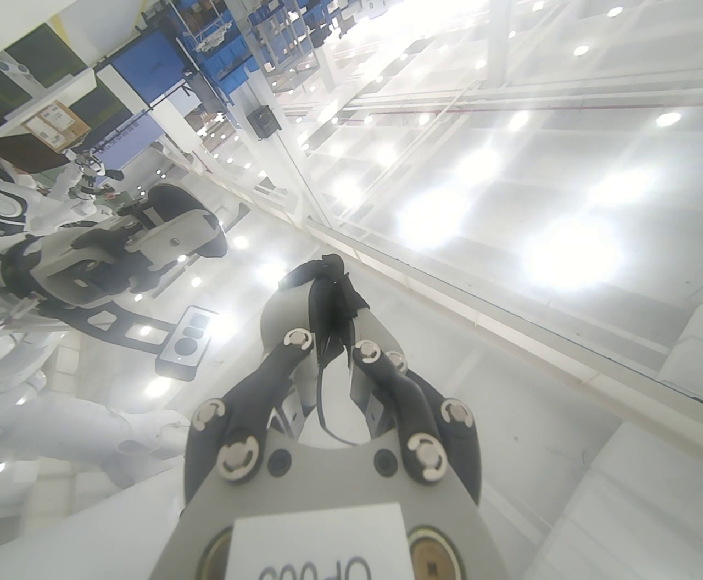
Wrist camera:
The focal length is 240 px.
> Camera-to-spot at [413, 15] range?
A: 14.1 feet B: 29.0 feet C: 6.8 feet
A
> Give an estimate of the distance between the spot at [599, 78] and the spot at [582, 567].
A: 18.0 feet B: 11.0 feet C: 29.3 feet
A
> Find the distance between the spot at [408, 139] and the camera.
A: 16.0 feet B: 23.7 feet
A
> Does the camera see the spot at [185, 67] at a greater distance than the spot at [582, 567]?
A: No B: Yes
B
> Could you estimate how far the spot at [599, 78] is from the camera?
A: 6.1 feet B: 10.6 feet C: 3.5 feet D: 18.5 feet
B
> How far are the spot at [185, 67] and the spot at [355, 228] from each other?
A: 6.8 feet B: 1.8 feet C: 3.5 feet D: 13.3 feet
D
